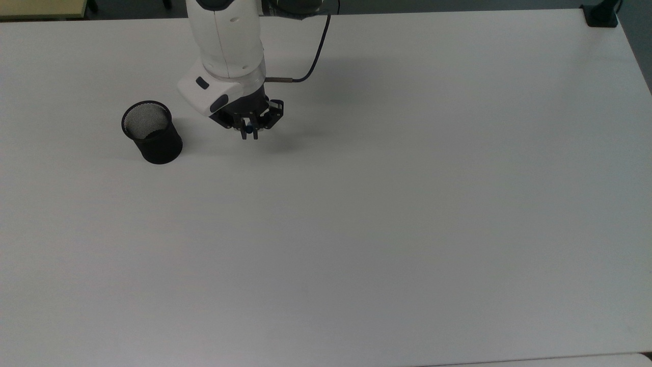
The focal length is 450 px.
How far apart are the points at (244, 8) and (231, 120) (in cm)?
29.0
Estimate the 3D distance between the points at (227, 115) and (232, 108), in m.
0.10
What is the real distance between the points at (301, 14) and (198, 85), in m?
0.17
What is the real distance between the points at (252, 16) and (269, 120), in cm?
24.8
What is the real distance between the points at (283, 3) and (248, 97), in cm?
14.6
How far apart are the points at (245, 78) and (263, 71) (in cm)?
4.0
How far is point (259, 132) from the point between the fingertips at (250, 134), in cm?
2.7
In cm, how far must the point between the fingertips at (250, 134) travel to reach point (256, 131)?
3.4
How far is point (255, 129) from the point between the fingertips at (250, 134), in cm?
4.3
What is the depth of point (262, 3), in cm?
60.6
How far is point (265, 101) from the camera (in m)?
0.74
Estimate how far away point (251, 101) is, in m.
0.69
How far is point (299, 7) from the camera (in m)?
0.61
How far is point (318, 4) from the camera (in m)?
0.62
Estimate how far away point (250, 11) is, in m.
0.54
